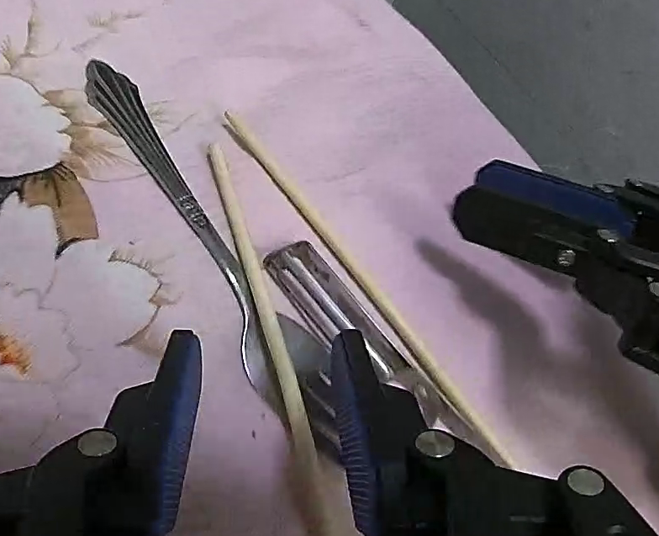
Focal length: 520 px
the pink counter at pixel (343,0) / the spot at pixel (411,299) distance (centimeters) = 19.6
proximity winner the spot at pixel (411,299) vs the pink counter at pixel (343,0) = spot at pixel (411,299)
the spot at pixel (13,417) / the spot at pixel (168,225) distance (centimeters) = 7.5
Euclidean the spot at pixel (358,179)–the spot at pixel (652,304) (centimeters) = 11.9
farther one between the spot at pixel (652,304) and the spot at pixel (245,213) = spot at pixel (245,213)
